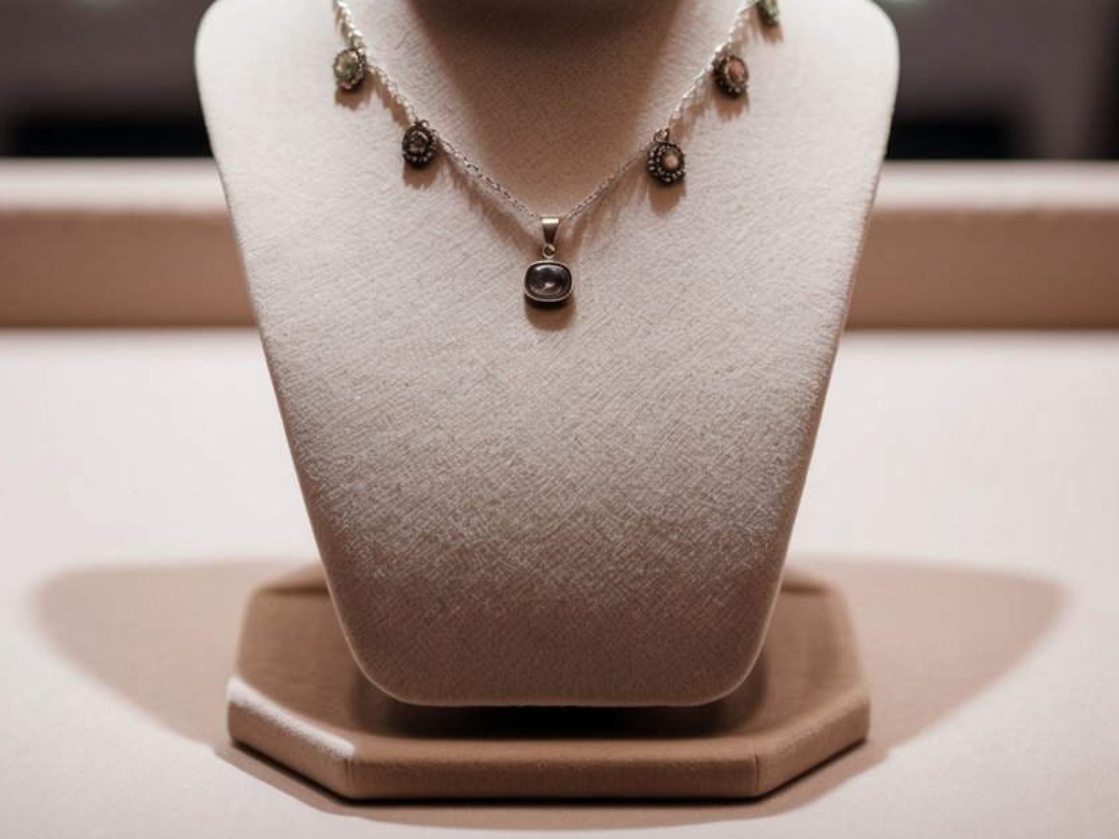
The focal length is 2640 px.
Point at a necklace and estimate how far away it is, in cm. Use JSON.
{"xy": [651, 152], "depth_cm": 67.3}
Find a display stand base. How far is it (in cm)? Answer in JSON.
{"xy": [544, 744], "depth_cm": 65.6}
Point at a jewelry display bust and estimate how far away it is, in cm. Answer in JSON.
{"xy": [585, 395], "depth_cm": 65.0}
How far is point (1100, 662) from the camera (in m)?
0.728
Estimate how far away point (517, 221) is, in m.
0.668
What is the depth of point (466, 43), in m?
0.673
